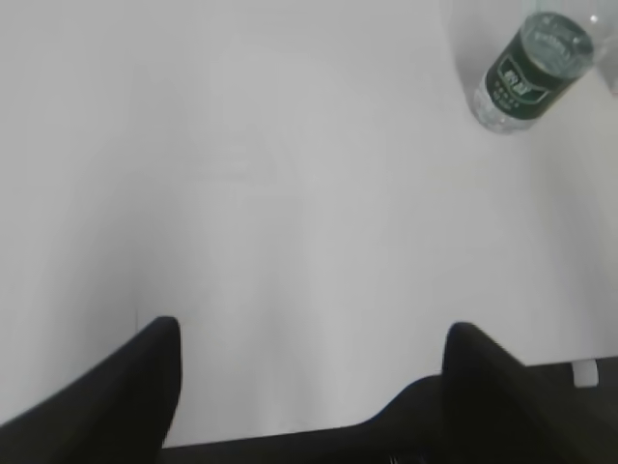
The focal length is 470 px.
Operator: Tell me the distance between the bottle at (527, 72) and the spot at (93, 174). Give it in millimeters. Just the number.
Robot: 316
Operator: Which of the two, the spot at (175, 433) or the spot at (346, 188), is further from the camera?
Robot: spot at (346, 188)
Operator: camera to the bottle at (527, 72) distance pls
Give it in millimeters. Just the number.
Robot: 339
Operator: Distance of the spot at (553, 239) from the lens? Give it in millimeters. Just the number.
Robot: 370
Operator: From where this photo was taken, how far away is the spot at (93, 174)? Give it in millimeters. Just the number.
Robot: 339
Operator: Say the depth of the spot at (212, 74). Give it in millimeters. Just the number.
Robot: 387
